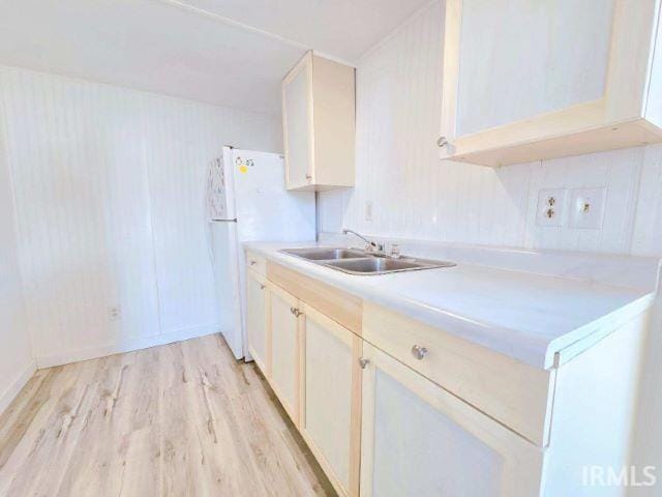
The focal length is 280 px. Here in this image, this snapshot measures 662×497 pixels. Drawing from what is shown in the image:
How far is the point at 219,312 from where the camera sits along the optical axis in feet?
8.65

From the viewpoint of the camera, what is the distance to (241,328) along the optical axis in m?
2.14

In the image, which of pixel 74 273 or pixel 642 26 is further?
pixel 74 273

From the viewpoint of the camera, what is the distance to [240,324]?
213 centimetres

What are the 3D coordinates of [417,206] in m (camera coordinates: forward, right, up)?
(1.45, 0.44, 0.21)

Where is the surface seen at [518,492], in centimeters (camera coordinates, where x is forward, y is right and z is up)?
(48, 32, -41)

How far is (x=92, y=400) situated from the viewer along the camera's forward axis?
174cm

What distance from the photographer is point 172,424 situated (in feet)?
5.01

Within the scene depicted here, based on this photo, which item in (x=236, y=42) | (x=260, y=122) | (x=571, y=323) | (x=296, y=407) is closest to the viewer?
(x=571, y=323)

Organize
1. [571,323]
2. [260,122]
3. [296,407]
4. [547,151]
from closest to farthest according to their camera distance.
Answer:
[571,323] < [547,151] < [296,407] < [260,122]

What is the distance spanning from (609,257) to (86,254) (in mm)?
2996

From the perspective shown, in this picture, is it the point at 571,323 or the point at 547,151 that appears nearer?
the point at 571,323

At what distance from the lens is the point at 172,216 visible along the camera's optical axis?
8.08ft

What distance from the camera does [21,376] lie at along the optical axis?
1853mm

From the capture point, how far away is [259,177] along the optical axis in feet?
6.90

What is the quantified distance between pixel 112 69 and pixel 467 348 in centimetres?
264

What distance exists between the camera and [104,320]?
2.27 m

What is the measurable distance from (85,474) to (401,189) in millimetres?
1969

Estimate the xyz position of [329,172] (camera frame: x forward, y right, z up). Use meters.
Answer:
(1.83, -0.01, 0.49)

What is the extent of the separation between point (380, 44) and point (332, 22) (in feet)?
1.05

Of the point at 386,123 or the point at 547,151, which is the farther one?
the point at 386,123

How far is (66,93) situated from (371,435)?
2.87 m

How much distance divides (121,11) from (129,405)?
2.12 metres
